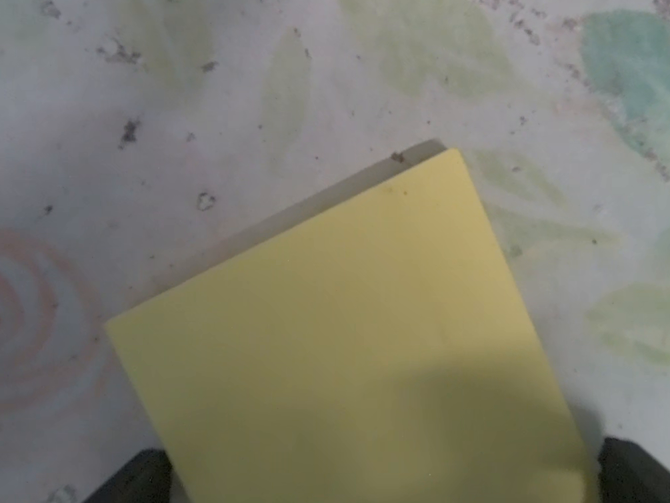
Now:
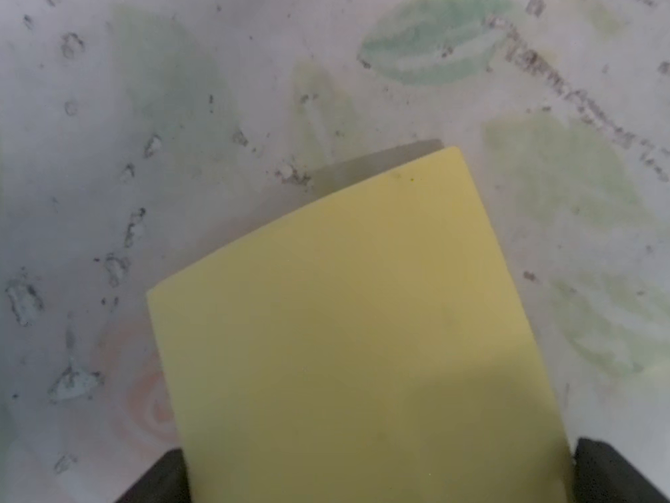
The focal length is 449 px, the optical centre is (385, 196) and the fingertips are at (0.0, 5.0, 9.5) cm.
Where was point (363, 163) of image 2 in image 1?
[203, 35]
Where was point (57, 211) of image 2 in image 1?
out of view
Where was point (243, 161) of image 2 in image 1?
[55, 37]
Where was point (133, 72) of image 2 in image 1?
out of view
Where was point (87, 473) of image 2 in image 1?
out of view
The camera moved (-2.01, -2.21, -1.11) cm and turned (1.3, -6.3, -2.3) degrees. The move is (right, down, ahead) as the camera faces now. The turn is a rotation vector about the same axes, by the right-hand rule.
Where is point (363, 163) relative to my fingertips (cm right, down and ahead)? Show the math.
In image 1: (203, 35)
Lens distortion: small
Without the rotation = (203, 35) rotated by (-1.3, 6.3, 2.3) degrees = (265, 46)
Parallax in y = 46 - 163 = -117 px
Pixels from centre = 46 - 196 = -150 px
Depth = (focal length × move down - pixels from centre × move ahead) / parallax = (449 × (-2.21) - (-150) × (-1.11)) / (-117) = (-992.29 - 166.5) / (-117) = -1158.79 / (-117) = 9.9 cm
Right of the camera = (x - centre x) × depth / focal length = (363 - 385) × 9.9 / 449 = -0.5 cm
Down from the camera = (y - centre y) × depth / focal length = (163 - 196) × 9.9 / 449 = -0.7 cm
Offset = (right, down, depth) - fingertips = (-0.5, -0.7, 9.9) - (0.0, 5.0, 9.5) = (-0.5, -5.7, 0.4) cm
Would the fingertips close on that exact spot? no
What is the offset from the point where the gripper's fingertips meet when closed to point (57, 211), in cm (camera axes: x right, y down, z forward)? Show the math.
In image 1: out of view, so can't triangulate
Depth by eye ≈ 11.2 cm
Right of the camera = (x - centre x) × depth / focal length = (57 - 385) × 11.2 / 449 = -8.2 cm
Down from the camera = (y - centre y) × depth / focal length = (211 - 196) × 11.2 / 449 = 0.4 cm
Offset = (right, down, depth) - fingertips = (-8.2, 0.4, 11.2) - (0.0, 5.0, 9.5) = (-8.2, -4.6, 1.7) cm
Would the fingertips close on that exact spot? no
